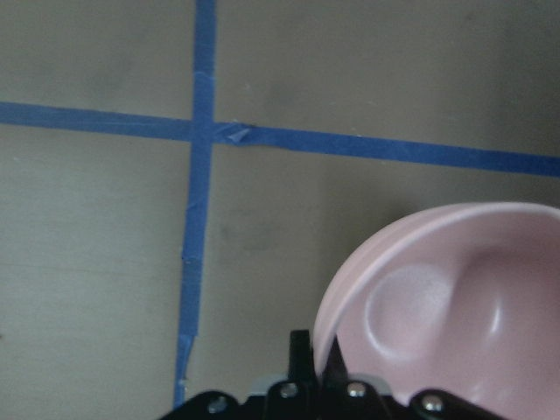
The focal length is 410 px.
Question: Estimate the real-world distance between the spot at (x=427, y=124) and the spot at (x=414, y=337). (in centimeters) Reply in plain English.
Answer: About 10.3 cm, straight-line.

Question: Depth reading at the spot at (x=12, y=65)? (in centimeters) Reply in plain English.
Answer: 18.4 cm, roughly.

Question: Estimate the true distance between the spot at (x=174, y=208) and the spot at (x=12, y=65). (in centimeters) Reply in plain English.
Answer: I get 9.7 cm.

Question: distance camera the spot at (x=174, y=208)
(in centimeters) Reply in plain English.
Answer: 19.7 cm or so.

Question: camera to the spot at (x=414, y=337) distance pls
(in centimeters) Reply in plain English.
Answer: About 19.4 cm.

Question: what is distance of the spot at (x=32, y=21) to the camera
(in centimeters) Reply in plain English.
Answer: The depth is 18.2 cm.

